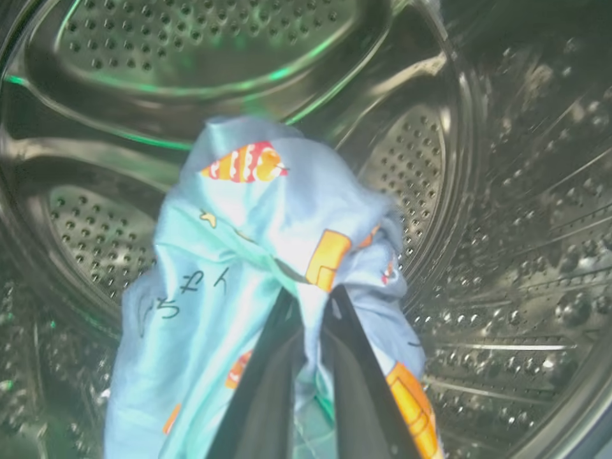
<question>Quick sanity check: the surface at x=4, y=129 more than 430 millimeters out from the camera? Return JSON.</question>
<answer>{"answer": false}</answer>
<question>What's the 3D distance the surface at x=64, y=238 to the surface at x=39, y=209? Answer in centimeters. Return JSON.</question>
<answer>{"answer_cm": 3.2}</answer>
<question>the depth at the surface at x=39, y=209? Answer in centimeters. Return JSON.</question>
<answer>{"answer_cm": 29.3}</answer>
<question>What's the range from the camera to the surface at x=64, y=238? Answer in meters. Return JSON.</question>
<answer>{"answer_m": 0.306}</answer>
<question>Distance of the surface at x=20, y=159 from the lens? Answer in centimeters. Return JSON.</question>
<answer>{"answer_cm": 27.5}</answer>
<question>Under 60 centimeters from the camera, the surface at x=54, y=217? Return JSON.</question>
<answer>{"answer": true}</answer>
